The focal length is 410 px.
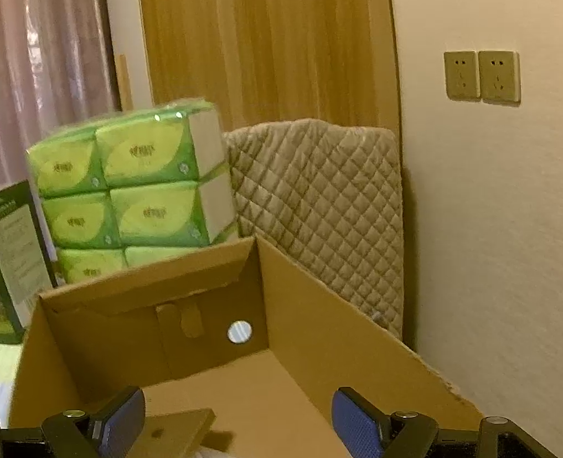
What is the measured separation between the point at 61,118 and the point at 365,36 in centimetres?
104.0

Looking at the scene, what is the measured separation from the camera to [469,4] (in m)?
0.601

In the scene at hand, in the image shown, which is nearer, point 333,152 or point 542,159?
point 542,159

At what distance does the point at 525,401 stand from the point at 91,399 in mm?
730

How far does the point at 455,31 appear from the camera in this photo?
0.650 metres

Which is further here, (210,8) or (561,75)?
(210,8)

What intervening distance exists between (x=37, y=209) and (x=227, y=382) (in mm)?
378

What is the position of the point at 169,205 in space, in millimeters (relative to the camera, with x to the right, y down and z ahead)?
(-133, -30, 483)

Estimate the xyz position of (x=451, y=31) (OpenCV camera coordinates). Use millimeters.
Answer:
(315, -372, 659)

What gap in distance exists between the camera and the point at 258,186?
27.37 inches

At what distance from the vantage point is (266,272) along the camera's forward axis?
1.252ft

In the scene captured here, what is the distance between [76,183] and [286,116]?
1.292 feet

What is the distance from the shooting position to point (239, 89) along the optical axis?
69.3cm

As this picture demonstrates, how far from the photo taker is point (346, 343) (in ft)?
0.879

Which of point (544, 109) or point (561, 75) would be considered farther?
point (544, 109)

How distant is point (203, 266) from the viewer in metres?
0.369

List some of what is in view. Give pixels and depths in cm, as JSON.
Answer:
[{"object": "flat tan card box", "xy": [171, 447], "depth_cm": 26.8}, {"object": "cardboard box", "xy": [351, 333], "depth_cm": 25.9}]

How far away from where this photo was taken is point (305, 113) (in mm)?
757
